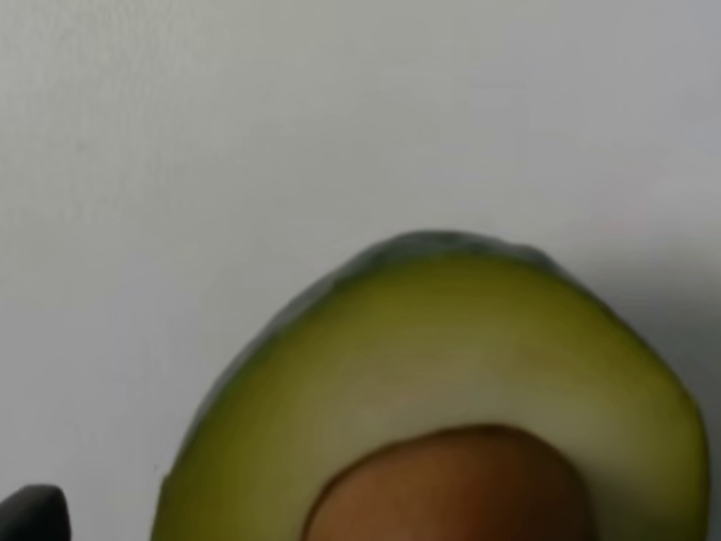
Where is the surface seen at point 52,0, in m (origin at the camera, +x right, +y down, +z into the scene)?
(-0.044, -0.039, 0.125)

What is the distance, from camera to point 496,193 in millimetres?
122

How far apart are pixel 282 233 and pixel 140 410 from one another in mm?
39

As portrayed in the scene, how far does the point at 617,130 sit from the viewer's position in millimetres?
118

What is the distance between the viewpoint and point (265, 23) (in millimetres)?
121

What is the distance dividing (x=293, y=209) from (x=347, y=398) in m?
0.05

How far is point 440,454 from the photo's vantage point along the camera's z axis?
0.286ft

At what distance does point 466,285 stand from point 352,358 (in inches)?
0.55

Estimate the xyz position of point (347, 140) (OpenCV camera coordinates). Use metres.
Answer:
(-0.002, -0.019, 0.124)

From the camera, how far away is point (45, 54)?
0.13 meters

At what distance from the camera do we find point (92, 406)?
140 millimetres

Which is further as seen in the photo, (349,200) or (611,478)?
(349,200)

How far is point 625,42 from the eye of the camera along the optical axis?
115 millimetres

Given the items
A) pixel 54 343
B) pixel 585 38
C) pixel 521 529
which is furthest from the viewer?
pixel 54 343

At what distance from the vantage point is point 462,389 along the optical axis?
0.283ft

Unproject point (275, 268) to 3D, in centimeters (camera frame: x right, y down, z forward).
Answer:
(-1.3, 0.0, 13.0)

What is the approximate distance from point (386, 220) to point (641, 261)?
3.7cm

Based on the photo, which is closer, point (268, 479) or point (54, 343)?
point (268, 479)

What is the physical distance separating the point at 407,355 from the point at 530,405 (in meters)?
0.01

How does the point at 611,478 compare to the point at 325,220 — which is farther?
the point at 325,220

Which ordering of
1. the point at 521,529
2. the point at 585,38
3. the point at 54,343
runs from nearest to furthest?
1. the point at 521,529
2. the point at 585,38
3. the point at 54,343

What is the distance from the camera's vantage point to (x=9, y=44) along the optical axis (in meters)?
0.13
